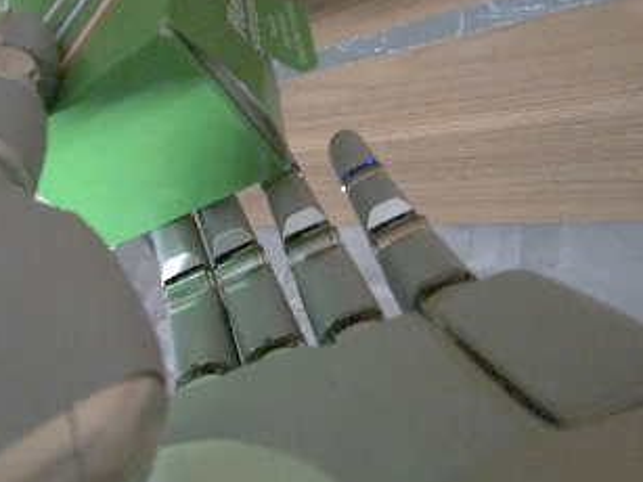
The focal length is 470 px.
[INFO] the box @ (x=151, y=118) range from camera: 105 mm.
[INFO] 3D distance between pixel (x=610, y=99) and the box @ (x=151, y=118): 279 mm.
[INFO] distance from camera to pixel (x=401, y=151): 377 mm.
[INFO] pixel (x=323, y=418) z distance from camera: 66 mm.
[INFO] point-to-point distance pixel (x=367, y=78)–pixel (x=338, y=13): 54 mm.
